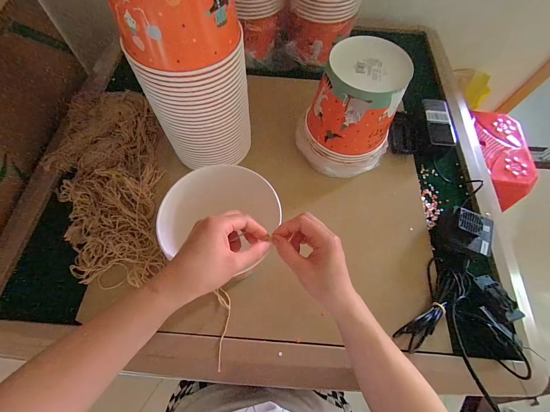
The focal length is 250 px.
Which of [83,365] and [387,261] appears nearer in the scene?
[83,365]

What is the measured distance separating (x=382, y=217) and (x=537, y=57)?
1.06 meters

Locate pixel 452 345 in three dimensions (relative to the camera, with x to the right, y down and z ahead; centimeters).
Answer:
(28.1, 22.1, 40.1)

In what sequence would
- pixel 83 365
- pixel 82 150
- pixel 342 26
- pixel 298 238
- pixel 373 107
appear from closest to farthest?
pixel 83 365 → pixel 298 238 → pixel 373 107 → pixel 82 150 → pixel 342 26

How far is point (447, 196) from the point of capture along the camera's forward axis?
1.731ft

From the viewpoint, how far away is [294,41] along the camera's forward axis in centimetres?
60.4

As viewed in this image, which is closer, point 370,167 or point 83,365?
point 83,365

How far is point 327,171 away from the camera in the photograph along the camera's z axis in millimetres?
523

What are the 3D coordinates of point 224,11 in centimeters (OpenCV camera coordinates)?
(-5.9, -22.8, 29.8)

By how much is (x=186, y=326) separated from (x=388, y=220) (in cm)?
41.0

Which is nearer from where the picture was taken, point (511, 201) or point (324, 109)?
point (324, 109)

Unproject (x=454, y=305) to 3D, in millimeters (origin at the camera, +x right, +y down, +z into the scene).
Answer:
(292, 162, 412)

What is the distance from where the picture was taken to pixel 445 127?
548 millimetres

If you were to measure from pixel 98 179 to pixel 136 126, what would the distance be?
0.14 m

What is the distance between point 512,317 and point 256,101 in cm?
60.9

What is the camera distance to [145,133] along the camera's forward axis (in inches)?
20.94

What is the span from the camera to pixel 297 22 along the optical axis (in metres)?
0.57

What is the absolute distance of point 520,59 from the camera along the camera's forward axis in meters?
0.99

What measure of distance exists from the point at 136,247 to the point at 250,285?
0.21 meters

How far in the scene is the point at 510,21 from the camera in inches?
38.68

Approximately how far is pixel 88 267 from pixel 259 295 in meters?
0.29

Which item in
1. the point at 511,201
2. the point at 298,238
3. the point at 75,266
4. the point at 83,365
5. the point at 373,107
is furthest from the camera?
the point at 511,201

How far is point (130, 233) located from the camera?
44.6 cm
